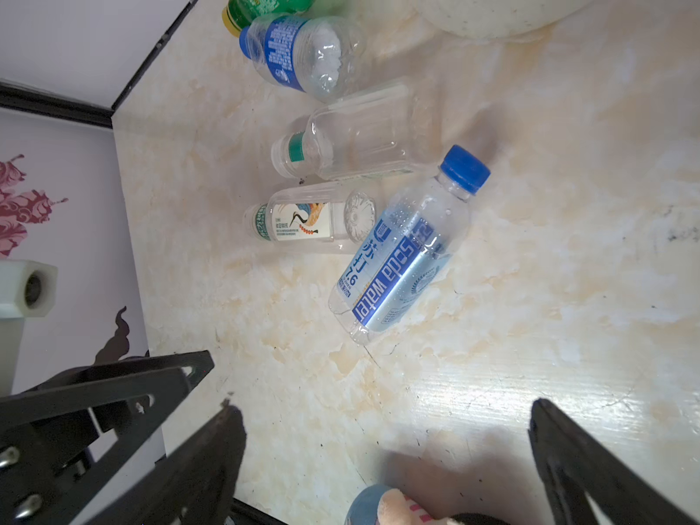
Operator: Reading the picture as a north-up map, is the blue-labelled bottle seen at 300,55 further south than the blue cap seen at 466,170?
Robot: no
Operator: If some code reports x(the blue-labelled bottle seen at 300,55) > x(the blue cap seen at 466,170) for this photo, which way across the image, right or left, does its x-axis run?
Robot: left
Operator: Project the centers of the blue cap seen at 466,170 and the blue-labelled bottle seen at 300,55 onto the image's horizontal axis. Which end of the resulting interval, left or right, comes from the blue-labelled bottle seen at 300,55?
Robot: left
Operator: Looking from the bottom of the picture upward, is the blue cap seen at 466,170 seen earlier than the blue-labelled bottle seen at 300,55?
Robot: yes
